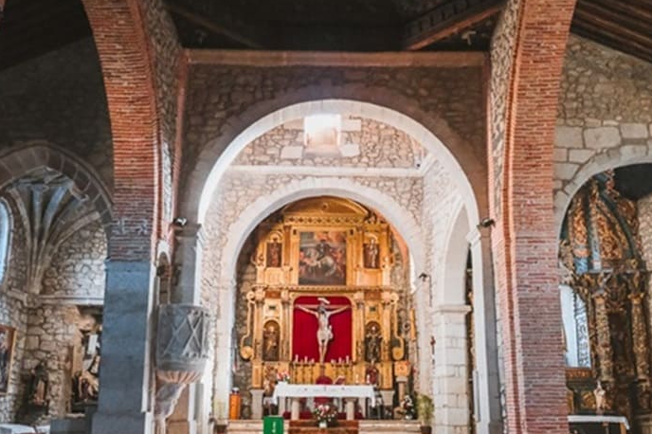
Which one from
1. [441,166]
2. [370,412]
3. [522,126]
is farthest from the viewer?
[370,412]

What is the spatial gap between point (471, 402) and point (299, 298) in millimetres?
8365

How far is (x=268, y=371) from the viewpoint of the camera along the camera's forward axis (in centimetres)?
2118

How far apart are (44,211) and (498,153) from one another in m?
11.0

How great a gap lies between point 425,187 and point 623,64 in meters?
6.75

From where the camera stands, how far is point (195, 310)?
10146 mm

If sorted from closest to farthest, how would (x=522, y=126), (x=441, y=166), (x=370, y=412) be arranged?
1. (x=522, y=126)
2. (x=441, y=166)
3. (x=370, y=412)

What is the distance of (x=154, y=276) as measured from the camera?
33.7 ft

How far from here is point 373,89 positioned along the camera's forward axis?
11.9 meters

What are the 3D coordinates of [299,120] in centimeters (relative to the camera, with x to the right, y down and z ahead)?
(-67, -245, 1829)

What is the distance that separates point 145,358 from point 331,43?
6.23m

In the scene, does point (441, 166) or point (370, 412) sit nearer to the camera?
point (441, 166)

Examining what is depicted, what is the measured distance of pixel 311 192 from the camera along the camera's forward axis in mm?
18095

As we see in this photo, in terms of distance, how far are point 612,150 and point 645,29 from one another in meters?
1.85

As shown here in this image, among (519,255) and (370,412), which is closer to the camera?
(519,255)

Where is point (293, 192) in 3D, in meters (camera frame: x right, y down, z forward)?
(-0.82, -0.60, 17.92)

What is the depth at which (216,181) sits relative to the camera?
482 inches

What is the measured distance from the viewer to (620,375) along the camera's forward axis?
15.7 m

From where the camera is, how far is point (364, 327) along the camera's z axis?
22.0m

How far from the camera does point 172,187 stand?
11224 mm

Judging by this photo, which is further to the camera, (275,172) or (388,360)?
(388,360)

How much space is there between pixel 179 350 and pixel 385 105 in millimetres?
5162

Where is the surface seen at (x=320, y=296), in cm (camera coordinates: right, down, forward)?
(-17, 250, 2241)
